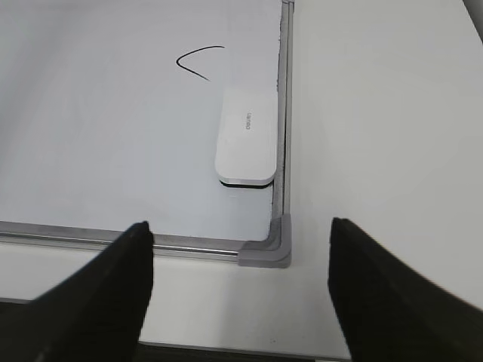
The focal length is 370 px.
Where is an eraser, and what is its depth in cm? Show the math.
Position in the image: (247, 136)
Opposite edges: (218, 135), (276, 137)
Apparent span = √((276 - 218)² + (137 - 135)²) = 58 px
Physical span ≈ 6.1 cm
Depth = focal length · physical span / apparent span = 370 · 6.1 / 58 = 38.9 cm
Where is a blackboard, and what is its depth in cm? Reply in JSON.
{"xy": [281, 113], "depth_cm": 43.7}
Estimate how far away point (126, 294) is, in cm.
9.5
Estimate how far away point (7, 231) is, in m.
0.354
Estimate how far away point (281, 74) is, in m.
0.490
